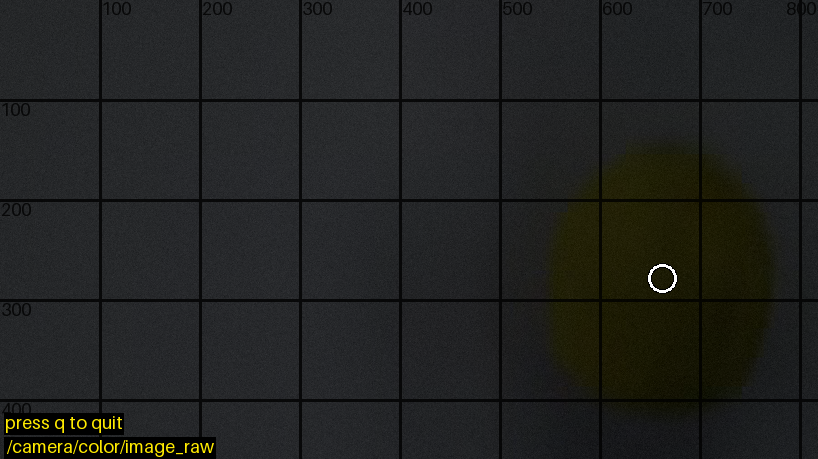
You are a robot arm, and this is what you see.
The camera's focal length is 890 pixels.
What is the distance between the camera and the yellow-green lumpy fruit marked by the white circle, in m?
Depth: 0.223 meters.
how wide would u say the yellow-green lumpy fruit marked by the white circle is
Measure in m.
About 0.062 meters across.
